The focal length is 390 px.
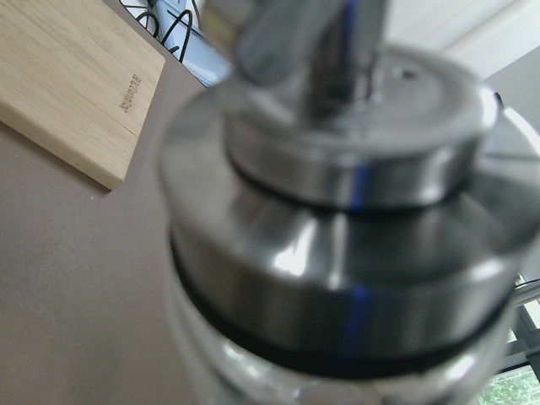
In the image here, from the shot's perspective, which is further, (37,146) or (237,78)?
(37,146)

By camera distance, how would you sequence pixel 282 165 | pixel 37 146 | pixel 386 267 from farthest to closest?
pixel 37 146, pixel 282 165, pixel 386 267

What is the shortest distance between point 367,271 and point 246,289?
59 millimetres

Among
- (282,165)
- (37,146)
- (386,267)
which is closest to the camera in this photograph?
(386,267)

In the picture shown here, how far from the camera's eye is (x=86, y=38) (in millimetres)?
388

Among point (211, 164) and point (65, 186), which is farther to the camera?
point (65, 186)

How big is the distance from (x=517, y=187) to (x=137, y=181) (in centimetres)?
30.9

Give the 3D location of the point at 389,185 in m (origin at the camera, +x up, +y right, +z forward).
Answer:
(0.009, 0.065, 0.214)

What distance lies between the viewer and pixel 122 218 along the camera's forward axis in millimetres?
331

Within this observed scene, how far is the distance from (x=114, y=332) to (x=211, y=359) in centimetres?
9.9

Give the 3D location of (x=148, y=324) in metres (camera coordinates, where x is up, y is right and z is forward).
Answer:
(-0.094, -0.093, 0.298)

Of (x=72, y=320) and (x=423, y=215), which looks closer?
(x=423, y=215)

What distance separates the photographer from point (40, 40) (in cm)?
33.4

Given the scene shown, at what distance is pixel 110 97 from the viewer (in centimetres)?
37.2

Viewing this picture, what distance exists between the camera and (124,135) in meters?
0.359

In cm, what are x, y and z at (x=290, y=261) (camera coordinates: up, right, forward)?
(-2.8, 0.9, 18.4)

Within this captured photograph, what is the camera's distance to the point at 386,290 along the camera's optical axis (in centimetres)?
18.6

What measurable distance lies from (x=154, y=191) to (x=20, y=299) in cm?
16.6

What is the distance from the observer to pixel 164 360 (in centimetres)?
29.3

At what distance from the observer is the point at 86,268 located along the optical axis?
0.916 ft

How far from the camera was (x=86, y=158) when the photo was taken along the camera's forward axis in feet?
1.024

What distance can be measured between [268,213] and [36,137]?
7.99 inches

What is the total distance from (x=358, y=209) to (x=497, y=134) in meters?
0.163
